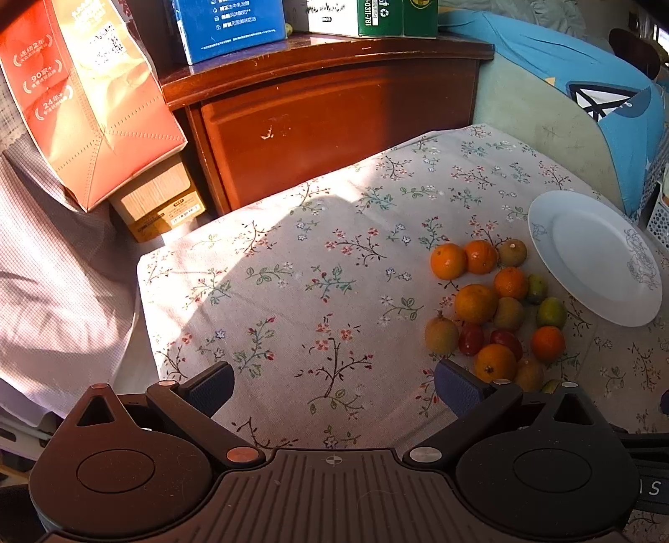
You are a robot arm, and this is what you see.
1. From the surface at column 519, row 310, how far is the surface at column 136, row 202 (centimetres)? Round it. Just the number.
49
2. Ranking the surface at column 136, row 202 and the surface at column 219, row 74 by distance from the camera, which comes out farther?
surface at column 136, row 202
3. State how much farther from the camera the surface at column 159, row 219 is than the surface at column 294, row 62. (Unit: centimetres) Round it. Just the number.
17
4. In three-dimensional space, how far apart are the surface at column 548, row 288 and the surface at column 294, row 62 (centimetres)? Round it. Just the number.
34
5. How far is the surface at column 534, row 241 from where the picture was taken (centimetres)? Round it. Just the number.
27
